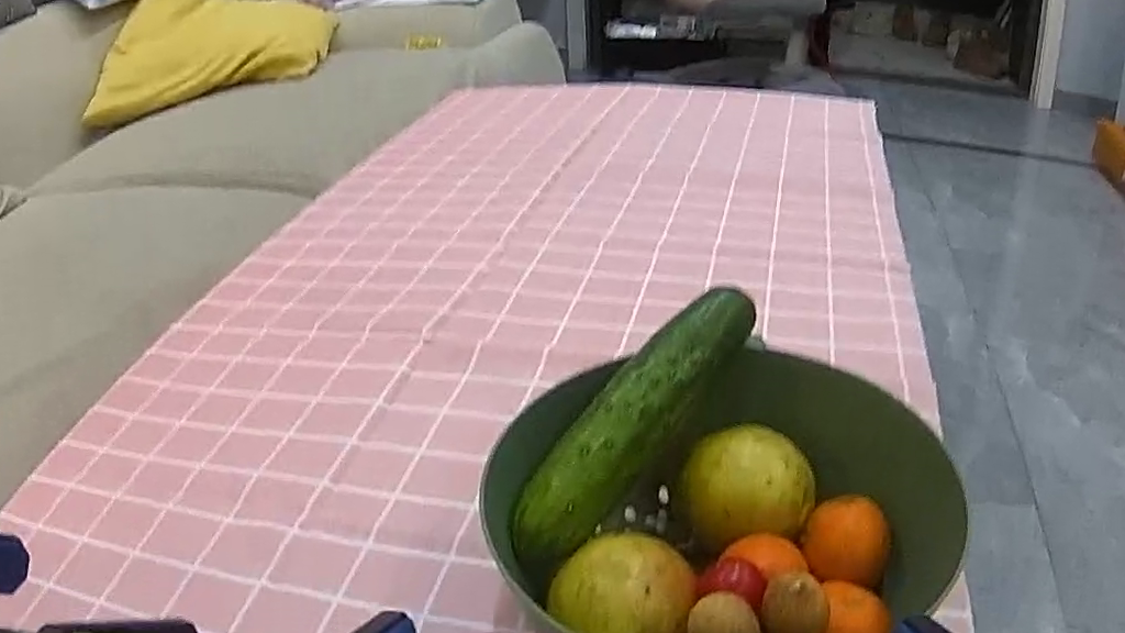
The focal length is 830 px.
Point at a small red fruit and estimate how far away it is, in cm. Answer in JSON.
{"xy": [738, 578], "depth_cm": 31.4}
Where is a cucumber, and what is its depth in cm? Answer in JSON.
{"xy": [654, 389], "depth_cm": 34.3}
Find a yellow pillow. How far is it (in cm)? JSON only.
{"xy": [184, 42], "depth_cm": 117.7}
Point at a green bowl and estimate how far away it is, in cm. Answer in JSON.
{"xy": [861, 439], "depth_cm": 37.3}
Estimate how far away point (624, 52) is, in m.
2.693
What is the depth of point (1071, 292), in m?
1.463
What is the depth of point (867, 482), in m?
0.373
